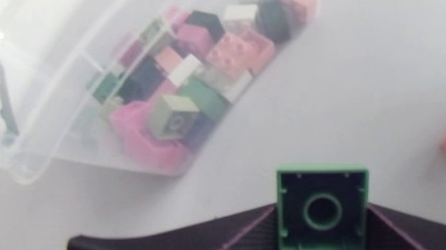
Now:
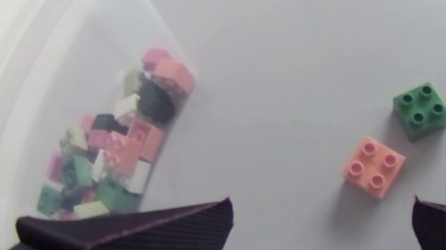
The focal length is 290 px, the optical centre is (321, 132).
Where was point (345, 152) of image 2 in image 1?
[444, 123]
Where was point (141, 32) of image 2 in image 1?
out of view
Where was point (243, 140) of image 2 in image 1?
[359, 85]
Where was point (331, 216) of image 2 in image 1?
[424, 170]
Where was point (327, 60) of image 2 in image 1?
[440, 46]
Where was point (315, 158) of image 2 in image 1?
[420, 120]
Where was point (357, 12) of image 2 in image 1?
out of view
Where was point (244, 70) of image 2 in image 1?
[366, 25]
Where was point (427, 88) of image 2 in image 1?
out of view
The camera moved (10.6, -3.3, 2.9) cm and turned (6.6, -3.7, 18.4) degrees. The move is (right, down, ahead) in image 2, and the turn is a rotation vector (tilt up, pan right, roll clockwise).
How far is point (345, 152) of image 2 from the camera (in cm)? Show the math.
Match in image 1: (444, 123)
Lens distortion: too large to triangulate
Depth ≈ 21.4 cm
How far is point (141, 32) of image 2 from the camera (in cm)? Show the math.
Match in image 1: out of view, so can't triangulate
Depth ≈ 18.8 cm
